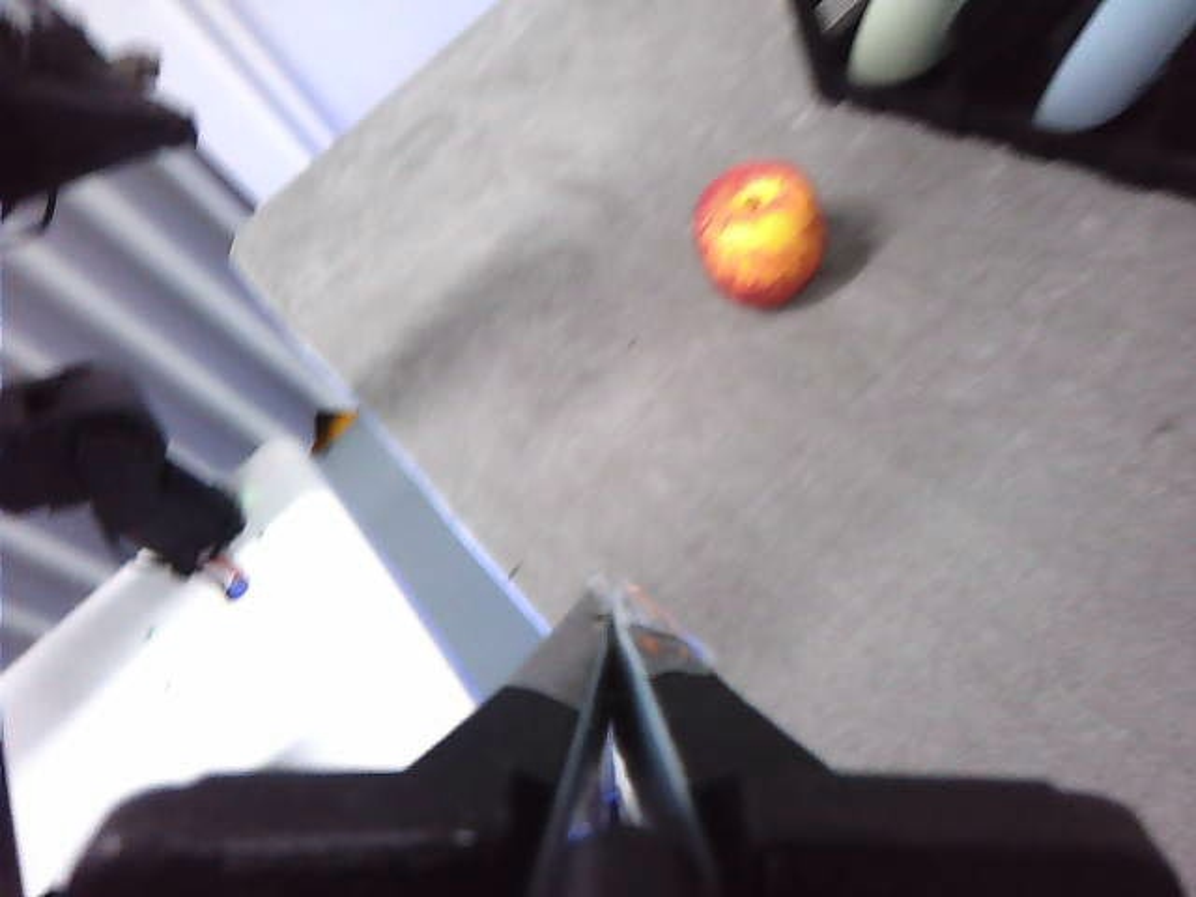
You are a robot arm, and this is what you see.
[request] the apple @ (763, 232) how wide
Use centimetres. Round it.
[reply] about 7 cm
